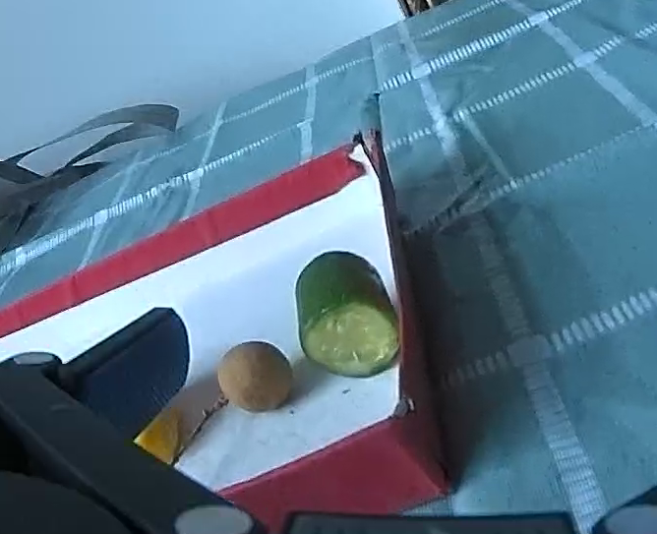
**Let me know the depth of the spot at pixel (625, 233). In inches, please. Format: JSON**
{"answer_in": 9.9}

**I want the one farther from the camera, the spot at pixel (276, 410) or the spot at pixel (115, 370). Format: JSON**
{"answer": "spot at pixel (276, 410)"}

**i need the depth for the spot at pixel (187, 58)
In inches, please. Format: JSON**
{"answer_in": 31.6}

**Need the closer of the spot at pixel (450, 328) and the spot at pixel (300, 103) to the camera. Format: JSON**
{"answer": "spot at pixel (450, 328)"}

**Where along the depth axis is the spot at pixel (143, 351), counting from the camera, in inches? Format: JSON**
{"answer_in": 4.7}

